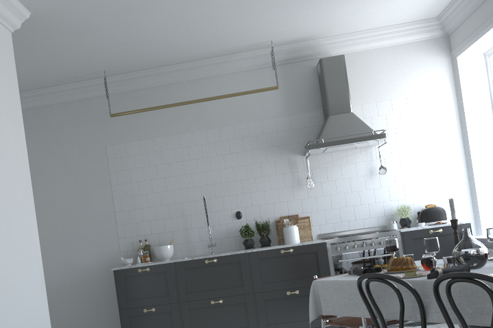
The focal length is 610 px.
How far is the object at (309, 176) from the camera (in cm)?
712.5
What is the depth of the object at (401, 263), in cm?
400.2
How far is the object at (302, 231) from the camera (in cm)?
716.1
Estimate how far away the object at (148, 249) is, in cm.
741.8
